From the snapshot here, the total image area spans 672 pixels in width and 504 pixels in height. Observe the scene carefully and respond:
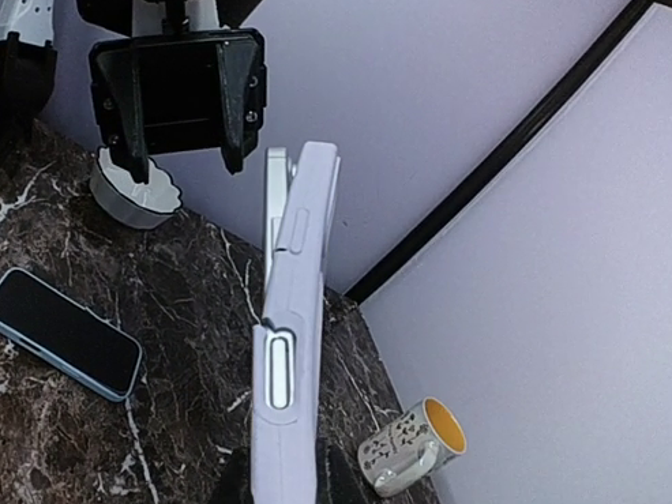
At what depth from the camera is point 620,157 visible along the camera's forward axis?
28.17 inches

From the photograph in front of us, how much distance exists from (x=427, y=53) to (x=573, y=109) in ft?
1.108

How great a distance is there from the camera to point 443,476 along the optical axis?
693 mm

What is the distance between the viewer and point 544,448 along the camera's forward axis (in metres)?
0.606

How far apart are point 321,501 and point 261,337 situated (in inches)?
1.44

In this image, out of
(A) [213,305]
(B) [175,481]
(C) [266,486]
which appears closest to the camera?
(C) [266,486]

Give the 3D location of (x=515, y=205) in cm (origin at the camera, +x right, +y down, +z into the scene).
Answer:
(34.3, -8.5, 84.1)

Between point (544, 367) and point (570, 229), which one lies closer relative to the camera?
point (544, 367)

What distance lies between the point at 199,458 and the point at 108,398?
10.2 cm

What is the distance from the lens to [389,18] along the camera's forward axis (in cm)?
68.1

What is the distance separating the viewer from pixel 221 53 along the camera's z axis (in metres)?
0.219

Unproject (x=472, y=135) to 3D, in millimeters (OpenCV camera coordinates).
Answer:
(270, -224, 870)

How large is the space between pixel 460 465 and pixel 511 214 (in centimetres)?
45.6

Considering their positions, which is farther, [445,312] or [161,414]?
[445,312]

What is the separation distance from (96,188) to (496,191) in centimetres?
71.9

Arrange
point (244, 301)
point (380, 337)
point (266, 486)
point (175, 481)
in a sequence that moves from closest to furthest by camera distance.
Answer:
point (266, 486)
point (175, 481)
point (244, 301)
point (380, 337)

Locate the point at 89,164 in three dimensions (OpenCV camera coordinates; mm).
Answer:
(-346, -123, 585)

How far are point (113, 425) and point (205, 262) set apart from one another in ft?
1.068

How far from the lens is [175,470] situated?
36.2 centimetres

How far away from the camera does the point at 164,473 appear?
35.0 centimetres

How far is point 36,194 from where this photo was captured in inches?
17.98

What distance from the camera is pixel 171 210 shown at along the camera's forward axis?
1.944 feet

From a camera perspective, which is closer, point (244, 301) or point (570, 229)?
point (244, 301)
